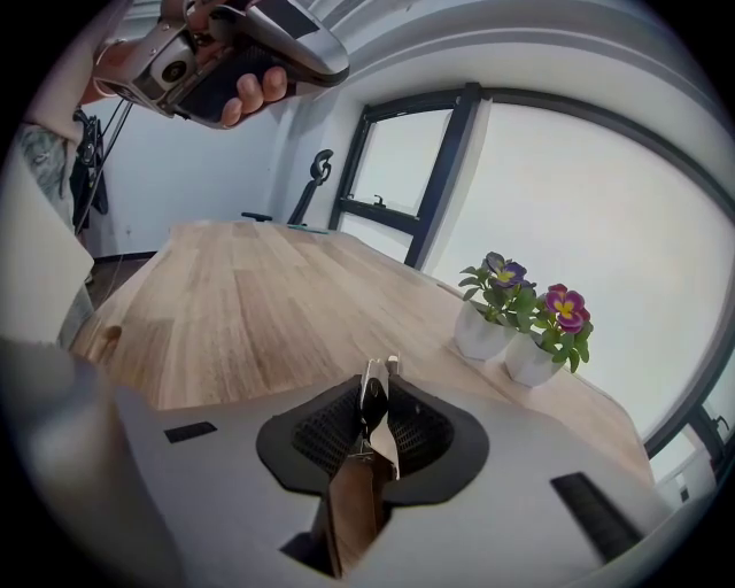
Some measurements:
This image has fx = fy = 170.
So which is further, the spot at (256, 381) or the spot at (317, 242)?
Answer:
spot at (317, 242)
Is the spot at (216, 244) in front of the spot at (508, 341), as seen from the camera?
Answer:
no
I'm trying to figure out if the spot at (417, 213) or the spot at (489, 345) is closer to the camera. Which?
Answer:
spot at (489, 345)
